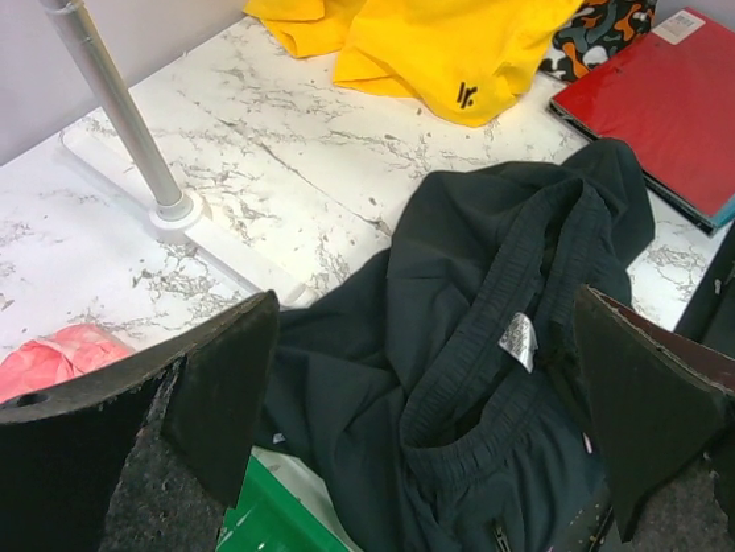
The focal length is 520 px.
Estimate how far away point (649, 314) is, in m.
0.522
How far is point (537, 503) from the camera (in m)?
0.404
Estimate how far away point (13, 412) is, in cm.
6.6
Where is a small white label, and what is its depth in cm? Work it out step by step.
Pixel: (517, 341)
Opposite edges: (512, 355), (534, 330)
Apparent size = sqrt((534 - 512)^2 + (355 - 330)^2) = 33 px
Actual size ≈ 3.0 cm
Depth = focal length * actual size / apparent size = 520 * 3.0 / 33 = 47.3 cm
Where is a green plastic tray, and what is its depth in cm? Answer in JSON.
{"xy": [268, 522], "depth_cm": 41.0}
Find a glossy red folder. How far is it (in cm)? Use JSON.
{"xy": [705, 106], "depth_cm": 65.0}
